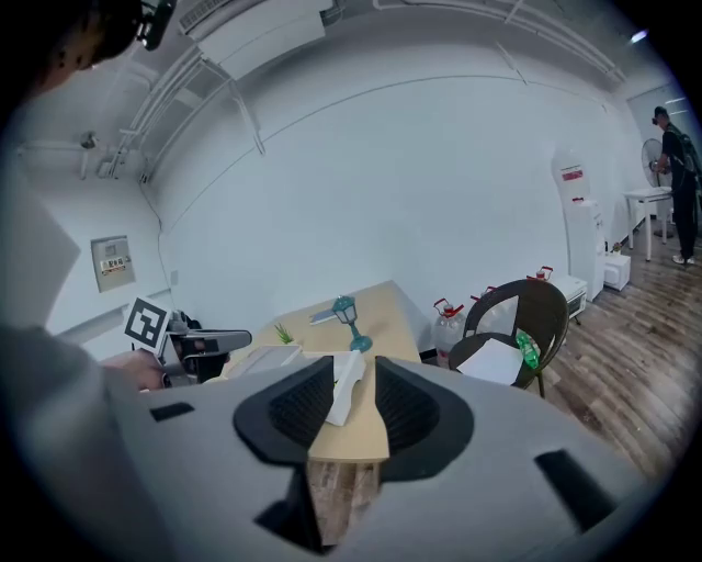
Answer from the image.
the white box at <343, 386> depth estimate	0.31 m
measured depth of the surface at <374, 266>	1.12 m
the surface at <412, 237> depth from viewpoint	1.04 m
